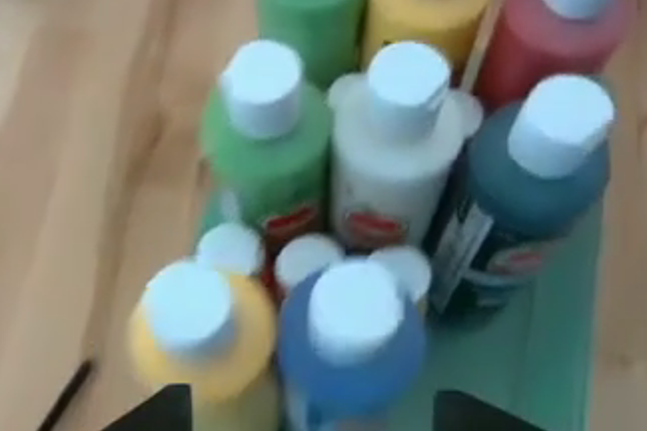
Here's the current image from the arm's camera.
If a crop box centered on the yellow bottle seen at (206, 344) were slid until it was centered on the blue bottle seen at (352, 344), would it slide right or left?
=> right
If motion from the blue bottle seen at (352, 344)'s position to the yellow bottle seen at (206, 344)'s position continued one more equal step, would it end up to the right or left of the yellow bottle seen at (206, 344)?
=> left
